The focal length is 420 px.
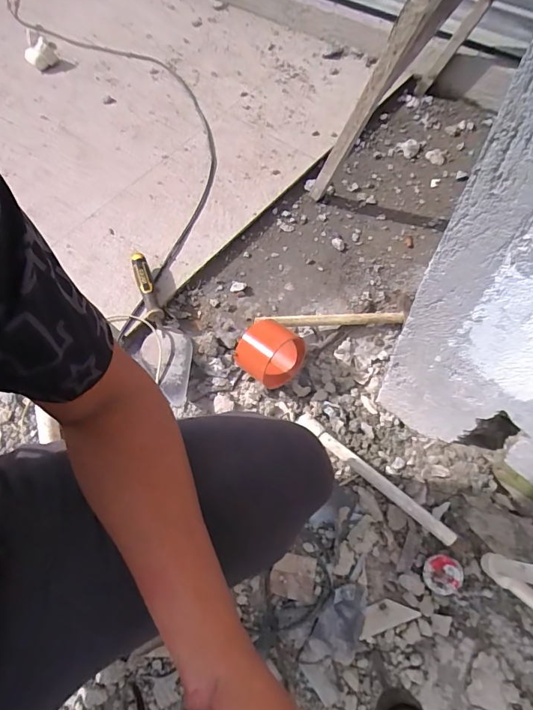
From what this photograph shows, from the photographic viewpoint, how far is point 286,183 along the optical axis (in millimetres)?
1000

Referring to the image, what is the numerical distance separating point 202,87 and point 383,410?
3.413 feet

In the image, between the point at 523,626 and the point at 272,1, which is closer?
the point at 523,626

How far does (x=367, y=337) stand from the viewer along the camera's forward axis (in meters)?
0.849

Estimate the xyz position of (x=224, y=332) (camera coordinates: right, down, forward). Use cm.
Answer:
(-8.4, -4.6, 85.8)

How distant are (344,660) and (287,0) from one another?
66.33 inches

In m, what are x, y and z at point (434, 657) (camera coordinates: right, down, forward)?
(0.239, 0.429, 0.605)

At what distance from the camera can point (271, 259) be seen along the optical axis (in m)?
0.926

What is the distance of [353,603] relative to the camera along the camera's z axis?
2.083 ft

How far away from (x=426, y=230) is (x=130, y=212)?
66.9 cm

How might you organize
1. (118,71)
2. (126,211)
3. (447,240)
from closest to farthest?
(447,240) → (126,211) → (118,71)

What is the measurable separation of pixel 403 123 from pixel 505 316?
90.5 centimetres

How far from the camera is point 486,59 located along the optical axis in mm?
1007

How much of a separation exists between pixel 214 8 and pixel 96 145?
2.411 ft

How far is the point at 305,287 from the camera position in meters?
0.893

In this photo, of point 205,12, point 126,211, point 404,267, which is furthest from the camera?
point 205,12

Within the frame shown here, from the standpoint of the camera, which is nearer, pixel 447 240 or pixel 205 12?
pixel 447 240

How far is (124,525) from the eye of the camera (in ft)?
1.187

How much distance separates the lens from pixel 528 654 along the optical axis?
58.8cm

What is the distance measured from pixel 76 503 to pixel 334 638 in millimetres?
441

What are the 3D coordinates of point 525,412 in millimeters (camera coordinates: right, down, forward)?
(289, 64, 472)

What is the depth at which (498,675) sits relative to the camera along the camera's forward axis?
571 millimetres

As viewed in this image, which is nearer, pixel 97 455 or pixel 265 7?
pixel 97 455
